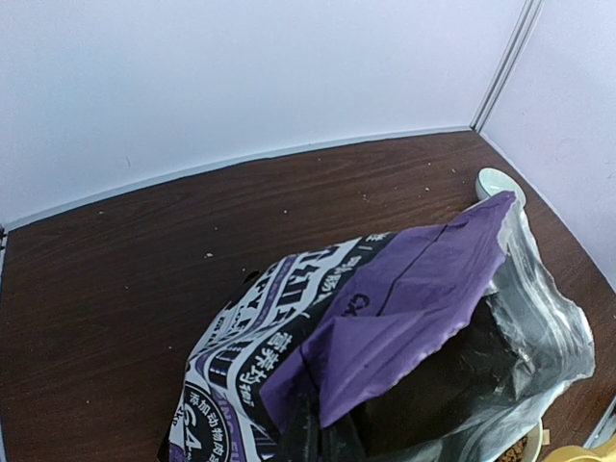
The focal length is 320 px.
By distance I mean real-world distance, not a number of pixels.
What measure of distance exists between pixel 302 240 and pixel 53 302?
0.38 meters

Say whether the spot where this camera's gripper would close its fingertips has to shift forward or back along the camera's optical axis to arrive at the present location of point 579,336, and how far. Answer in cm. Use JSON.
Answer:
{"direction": "forward", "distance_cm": 2.8}

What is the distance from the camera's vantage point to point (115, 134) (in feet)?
1.40

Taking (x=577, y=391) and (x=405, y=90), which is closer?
(x=577, y=391)

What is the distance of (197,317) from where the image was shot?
1.244ft

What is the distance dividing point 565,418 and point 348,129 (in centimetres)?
66.8

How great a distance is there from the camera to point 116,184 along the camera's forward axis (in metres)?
0.49

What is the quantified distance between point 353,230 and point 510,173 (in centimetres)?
48.6

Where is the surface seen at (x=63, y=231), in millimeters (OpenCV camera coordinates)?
(-414, -15, 418)

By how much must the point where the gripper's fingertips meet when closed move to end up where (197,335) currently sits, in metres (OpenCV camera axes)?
(-0.146, 0.062, 0.272)

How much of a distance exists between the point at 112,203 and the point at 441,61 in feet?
2.33

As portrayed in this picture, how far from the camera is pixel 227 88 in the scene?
467mm

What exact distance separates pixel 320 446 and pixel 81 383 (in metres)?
0.39

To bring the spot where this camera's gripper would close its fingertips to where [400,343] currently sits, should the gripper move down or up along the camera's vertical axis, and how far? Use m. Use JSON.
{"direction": "up", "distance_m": 0.027}

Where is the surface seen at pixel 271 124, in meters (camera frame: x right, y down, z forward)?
(-0.082, -0.211, 0.561)

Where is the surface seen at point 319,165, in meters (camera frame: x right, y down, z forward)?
(0.004, -0.139, 0.586)

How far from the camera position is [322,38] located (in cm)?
46.5

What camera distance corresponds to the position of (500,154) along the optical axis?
29.12 inches

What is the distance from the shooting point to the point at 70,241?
41.0 cm

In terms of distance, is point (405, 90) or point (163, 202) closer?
point (163, 202)

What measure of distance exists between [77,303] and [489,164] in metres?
0.86

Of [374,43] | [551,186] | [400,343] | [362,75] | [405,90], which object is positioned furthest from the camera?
[551,186]

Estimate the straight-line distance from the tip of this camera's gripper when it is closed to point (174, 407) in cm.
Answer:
29.9

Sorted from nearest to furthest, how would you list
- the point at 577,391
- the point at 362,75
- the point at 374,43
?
1. the point at 577,391
2. the point at 374,43
3. the point at 362,75

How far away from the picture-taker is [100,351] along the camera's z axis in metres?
0.33

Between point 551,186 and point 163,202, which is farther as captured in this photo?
point 551,186

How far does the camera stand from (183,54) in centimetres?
38.9
